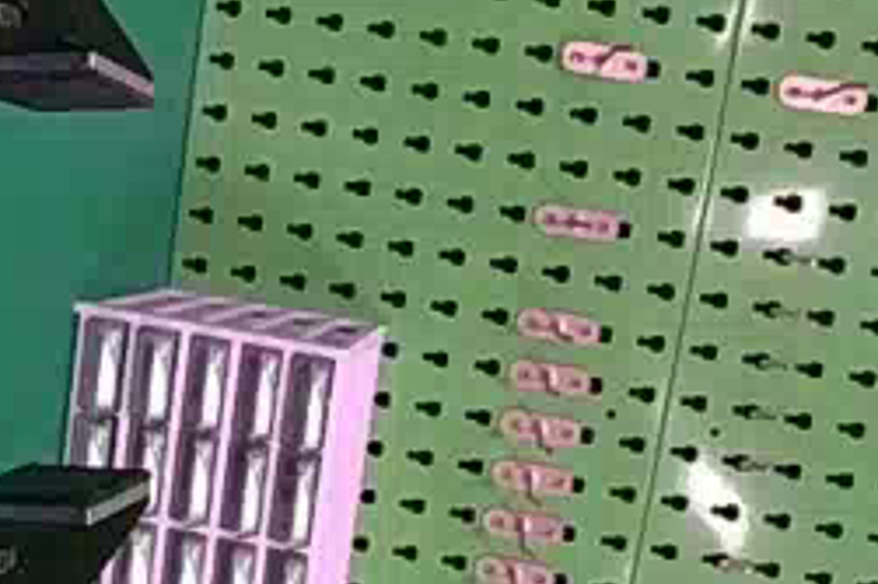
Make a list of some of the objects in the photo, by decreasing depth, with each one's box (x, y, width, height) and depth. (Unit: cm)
1. pink pegboard hook: [483, 507, 84, 42], 73.8 cm
2. pink pegboard hook: [493, 462, 88, 35], 73.5 cm
3. pink pegboard hook: [500, 409, 84, 42], 73.0 cm
4. pink pegboard hook: [511, 360, 87, 39], 72.6 cm
5. pink pegboard hook: [518, 308, 84, 38], 72.2 cm
6. pink pegboard hook: [535, 206, 91, 35], 71.1 cm
7. pink pegboard hook: [560, 42, 94, 42], 69.4 cm
8. pink pegboard hook: [777, 73, 94, 42], 68.6 cm

